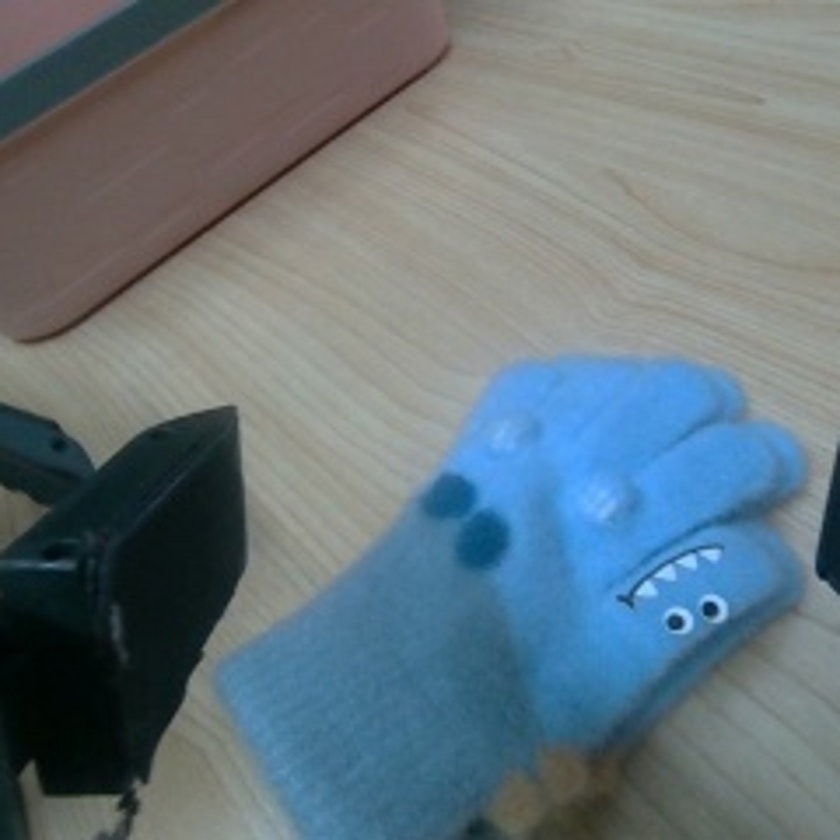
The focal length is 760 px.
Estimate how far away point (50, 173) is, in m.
0.266
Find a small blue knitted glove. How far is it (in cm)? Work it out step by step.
Location: (579, 568)
Edge pixels: (424, 494), (636, 737)
Apparent size = sqrt((636 - 424)^2 + (737 - 494)^2) = 322 px
True size: about 6.8 cm
Distance = focal length * true size / apparent size = 760 * 6.8 / 322 = 16.0 cm
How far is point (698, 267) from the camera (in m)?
0.231
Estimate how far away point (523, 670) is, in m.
0.152
